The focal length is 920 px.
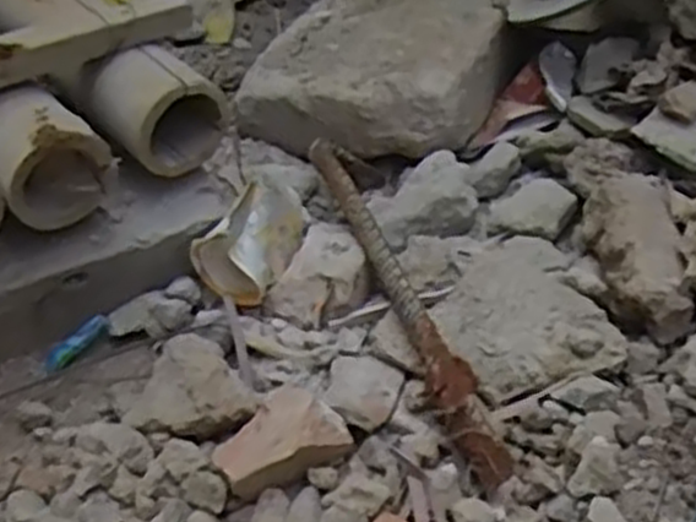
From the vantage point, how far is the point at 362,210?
67.6 cm

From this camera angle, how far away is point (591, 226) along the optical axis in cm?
65.0

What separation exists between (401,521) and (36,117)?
335 millimetres

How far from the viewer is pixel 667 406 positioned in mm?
573

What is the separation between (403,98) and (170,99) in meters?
0.191

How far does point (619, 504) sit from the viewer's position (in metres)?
0.540

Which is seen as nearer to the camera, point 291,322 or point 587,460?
point 587,460

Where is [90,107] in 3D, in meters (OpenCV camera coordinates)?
(-0.189, -0.113, 0.674)

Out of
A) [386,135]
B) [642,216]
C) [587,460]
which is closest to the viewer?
[587,460]

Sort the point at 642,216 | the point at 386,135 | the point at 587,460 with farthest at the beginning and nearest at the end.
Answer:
1. the point at 386,135
2. the point at 642,216
3. the point at 587,460

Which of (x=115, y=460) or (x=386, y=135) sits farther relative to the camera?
(x=386, y=135)

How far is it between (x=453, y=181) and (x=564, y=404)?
0.633ft

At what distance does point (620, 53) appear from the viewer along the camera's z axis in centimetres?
72.9

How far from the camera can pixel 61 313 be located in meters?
0.650

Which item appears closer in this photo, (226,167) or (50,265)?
(50,265)

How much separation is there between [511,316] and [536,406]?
0.061 meters

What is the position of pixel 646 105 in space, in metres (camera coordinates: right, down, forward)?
(0.226, -0.118, 0.703)

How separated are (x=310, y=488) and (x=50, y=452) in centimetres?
17.1

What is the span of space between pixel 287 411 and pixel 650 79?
37.4 cm

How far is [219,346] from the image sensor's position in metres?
0.626

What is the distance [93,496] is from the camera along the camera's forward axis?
565 millimetres

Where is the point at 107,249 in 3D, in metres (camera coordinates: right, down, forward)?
(-0.166, -0.008, 0.634)

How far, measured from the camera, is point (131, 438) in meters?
0.590
